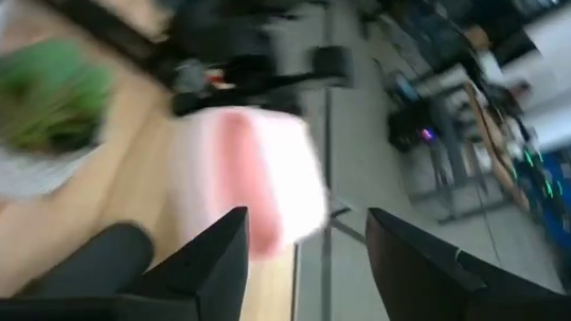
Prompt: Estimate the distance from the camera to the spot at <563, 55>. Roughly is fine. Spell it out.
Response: three hundred seventy-eight centimetres

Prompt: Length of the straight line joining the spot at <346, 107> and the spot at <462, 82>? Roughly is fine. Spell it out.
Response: one hundred thirty-seven centimetres

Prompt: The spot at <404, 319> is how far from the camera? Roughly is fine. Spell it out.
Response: eight centimetres

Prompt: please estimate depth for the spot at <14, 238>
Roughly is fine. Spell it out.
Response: thirty-nine centimetres

